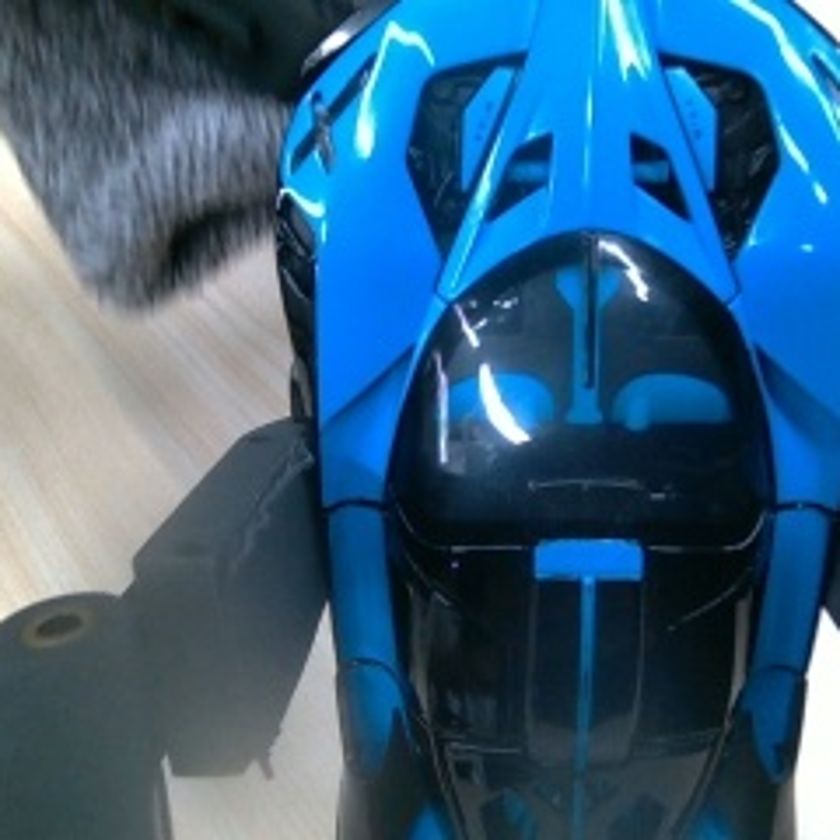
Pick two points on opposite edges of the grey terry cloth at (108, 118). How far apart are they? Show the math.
Physical size: about 4.0 cm
Endpoints: (23, 166), (219, 57)
Apparent size = sqrt((219 - 23)^2 + (166 - 57)^2) = 224 px
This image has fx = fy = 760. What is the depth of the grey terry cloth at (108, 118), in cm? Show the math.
Distance = focal length * physical size / apparent size = 760 * 4.0 / 224 = 13.6 cm
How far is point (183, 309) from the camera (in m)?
0.230
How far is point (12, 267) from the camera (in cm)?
24.4
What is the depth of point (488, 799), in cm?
8.3
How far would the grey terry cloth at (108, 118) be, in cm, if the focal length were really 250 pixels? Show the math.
Distance = focal length * physical size / apparent size = 250 * 4.0 / 224 = 4.5 cm
